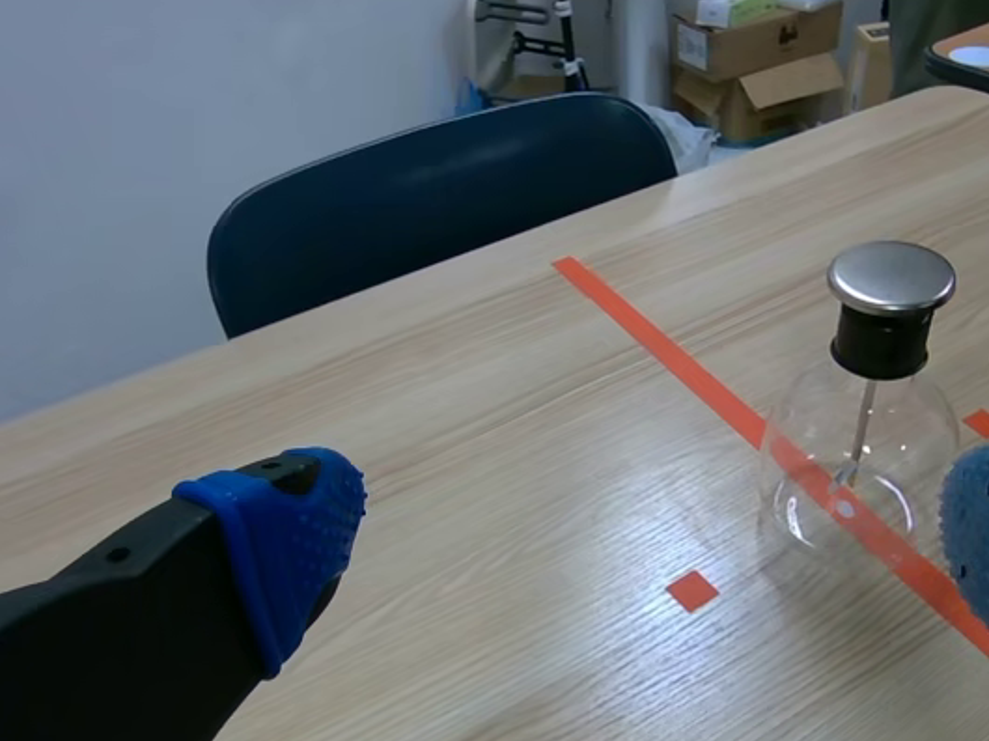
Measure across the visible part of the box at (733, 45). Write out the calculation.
Actual size ≈ 48.7 cm
Edges: (674, 50), (836, 37)
Size in the image = √((836 − 674)² + (50 − 37)²) = 163 px
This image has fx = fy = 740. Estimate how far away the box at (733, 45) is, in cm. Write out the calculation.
Depth = focal length × actual size / size in the image = 740 × 48.7 / 163 = 221.1 cm
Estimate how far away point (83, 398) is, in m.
0.542
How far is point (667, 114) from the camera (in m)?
2.155
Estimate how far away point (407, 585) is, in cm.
39.4
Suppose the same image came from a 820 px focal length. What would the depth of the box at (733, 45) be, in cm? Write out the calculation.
Depth = focal length × actual size / size in the image = 820 × 48.7 / 163 = 245.0 cm
